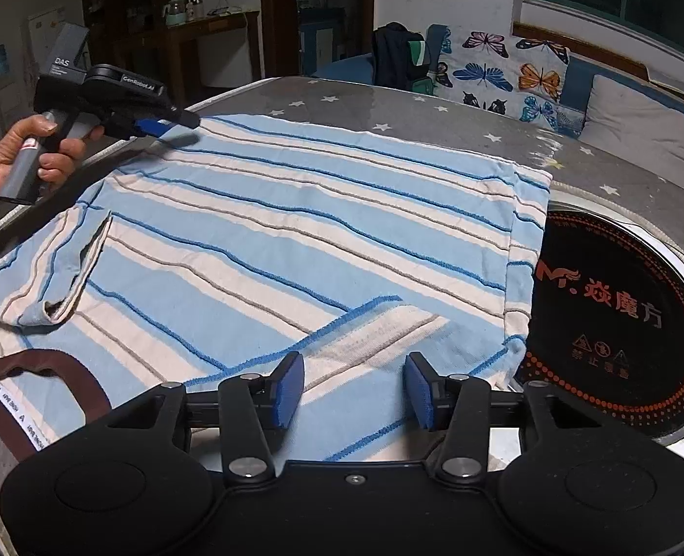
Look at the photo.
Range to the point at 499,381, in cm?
15.0 cm.

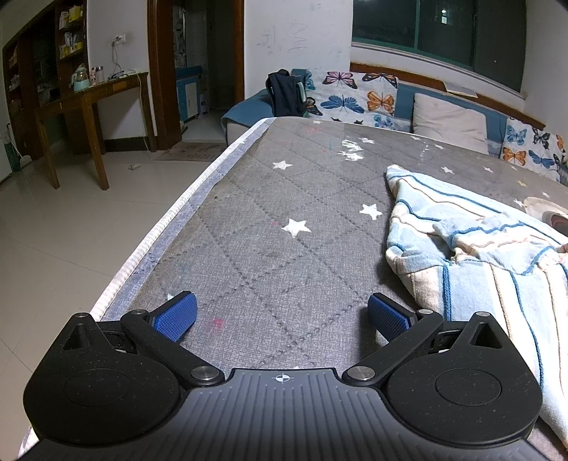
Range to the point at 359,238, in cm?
21.0 cm.

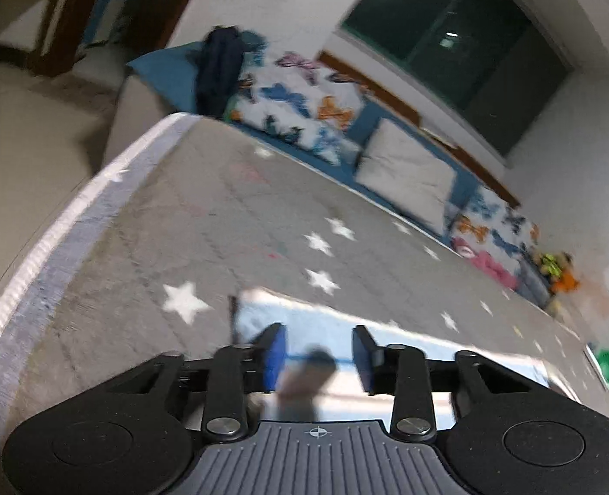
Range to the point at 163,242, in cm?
18.5 cm.

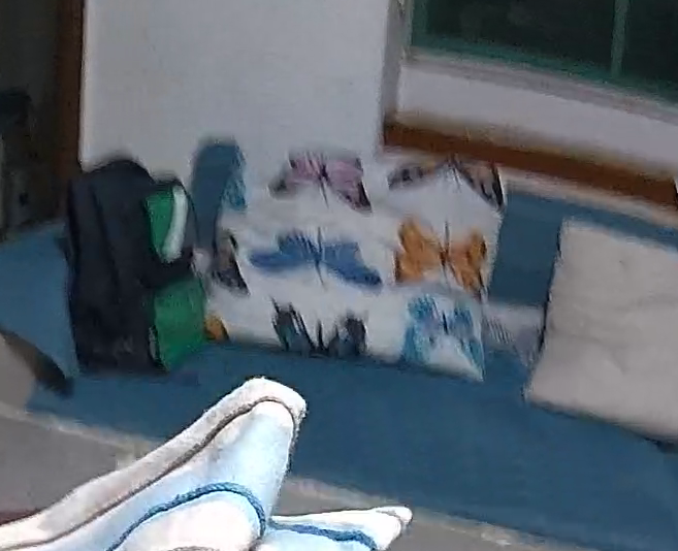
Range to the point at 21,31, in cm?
323.9 cm.

